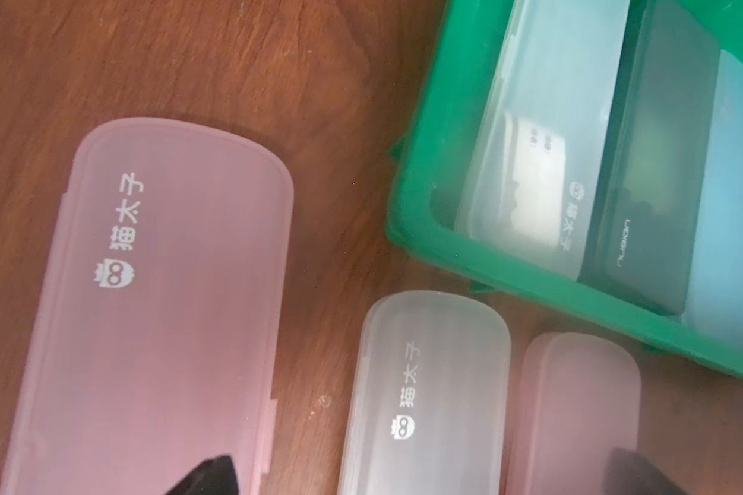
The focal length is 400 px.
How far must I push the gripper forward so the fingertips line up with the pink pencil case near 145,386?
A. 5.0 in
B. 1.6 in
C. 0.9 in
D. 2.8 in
B. 1.6 in
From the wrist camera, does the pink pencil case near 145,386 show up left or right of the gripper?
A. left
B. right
A. left
